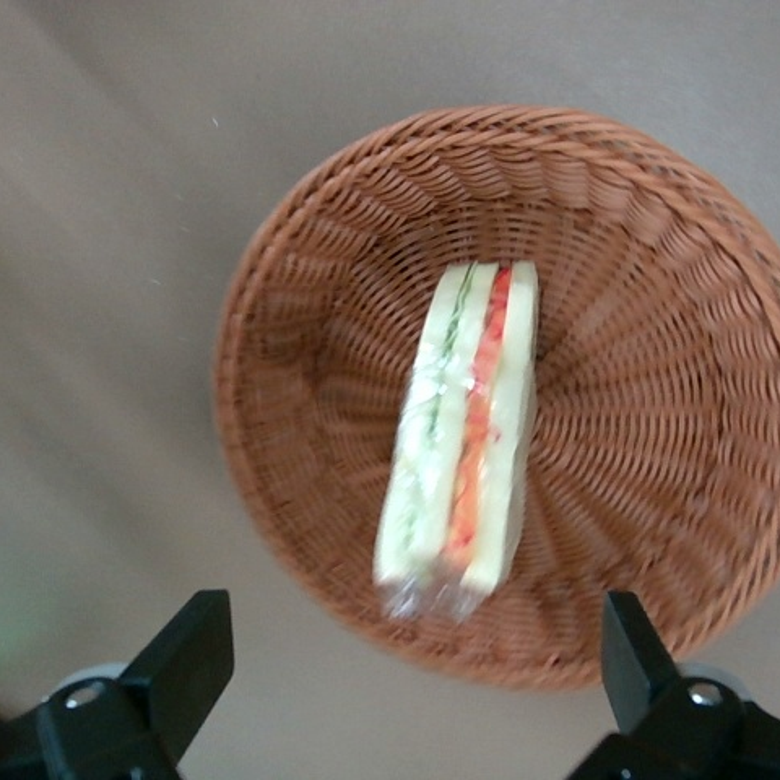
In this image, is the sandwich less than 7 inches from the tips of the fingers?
Yes.
